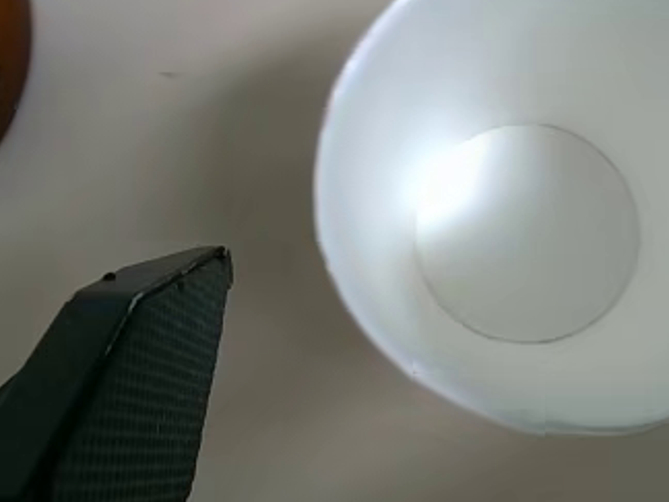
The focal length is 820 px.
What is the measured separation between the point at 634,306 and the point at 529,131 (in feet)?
0.169

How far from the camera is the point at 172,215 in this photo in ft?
0.715

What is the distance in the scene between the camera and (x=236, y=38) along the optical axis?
8.63 inches

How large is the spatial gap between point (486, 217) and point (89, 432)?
0.495ft

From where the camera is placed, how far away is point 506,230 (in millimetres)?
205

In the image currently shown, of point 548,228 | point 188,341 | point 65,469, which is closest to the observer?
point 65,469

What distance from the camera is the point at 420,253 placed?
205mm

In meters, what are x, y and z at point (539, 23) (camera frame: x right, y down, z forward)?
(0.039, -0.044, 0.151)

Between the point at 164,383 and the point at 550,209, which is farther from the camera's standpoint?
the point at 550,209

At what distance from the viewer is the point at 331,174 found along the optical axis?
12.5 cm

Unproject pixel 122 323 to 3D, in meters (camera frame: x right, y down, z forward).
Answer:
(-0.019, 0.006, 0.075)

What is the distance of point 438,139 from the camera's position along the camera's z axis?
0.191 metres

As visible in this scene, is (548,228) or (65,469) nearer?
(65,469)

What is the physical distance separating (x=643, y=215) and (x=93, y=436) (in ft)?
0.523

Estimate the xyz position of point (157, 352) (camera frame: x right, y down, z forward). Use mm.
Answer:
(-17, 10, 81)

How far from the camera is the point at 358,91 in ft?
0.424

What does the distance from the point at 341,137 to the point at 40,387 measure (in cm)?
7.1

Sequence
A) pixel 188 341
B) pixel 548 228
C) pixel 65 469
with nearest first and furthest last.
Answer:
pixel 65 469 < pixel 188 341 < pixel 548 228

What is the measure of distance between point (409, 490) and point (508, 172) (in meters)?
0.083

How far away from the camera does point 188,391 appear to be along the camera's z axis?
0.300 ft

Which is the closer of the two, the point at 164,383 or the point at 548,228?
the point at 164,383

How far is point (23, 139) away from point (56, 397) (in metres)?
0.175

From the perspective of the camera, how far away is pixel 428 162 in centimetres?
19.8
